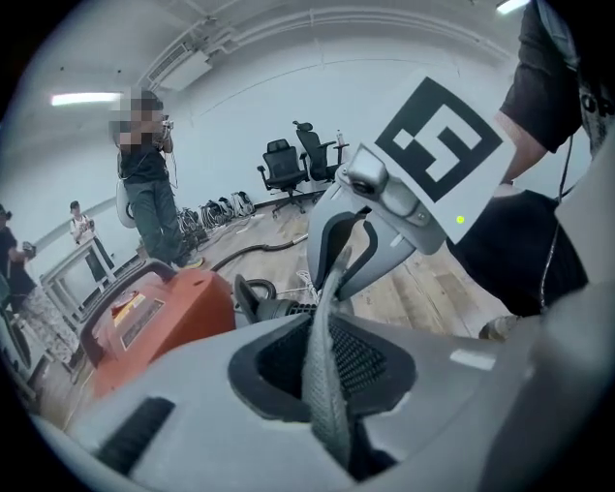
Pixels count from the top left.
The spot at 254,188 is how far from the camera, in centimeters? 251.9 cm
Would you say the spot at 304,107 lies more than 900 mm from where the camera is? Yes
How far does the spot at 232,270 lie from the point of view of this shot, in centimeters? 96.9 cm
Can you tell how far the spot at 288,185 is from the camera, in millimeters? 1796 mm
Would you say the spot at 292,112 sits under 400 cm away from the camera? Yes
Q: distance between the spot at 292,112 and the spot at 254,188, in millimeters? 1448 mm
